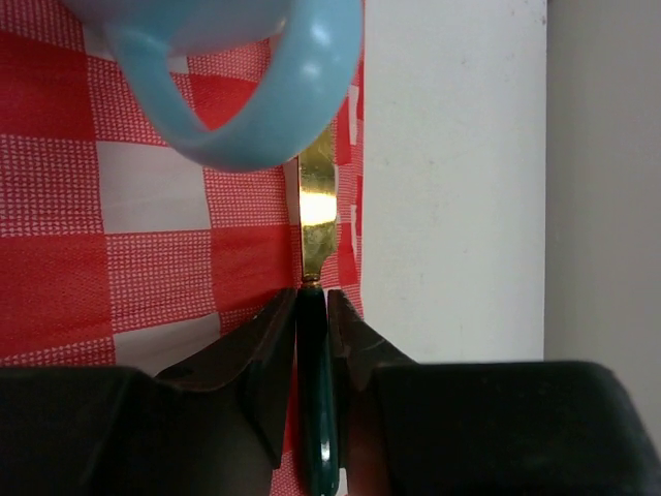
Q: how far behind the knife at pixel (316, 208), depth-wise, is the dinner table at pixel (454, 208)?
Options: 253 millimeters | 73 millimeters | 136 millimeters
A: 136 millimeters
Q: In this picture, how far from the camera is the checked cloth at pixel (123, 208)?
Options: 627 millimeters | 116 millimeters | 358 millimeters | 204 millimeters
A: 116 millimeters
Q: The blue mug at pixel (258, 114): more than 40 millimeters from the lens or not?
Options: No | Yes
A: Yes
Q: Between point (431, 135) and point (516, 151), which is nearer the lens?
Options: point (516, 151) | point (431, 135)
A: point (431, 135)
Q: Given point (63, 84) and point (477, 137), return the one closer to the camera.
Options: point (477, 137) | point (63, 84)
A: point (63, 84)
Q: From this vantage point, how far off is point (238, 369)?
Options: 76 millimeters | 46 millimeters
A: 76 millimeters
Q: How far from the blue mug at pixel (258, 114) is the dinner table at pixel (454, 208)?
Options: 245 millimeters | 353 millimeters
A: 245 millimeters
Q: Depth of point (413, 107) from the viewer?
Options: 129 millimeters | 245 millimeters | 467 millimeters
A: 245 millimeters
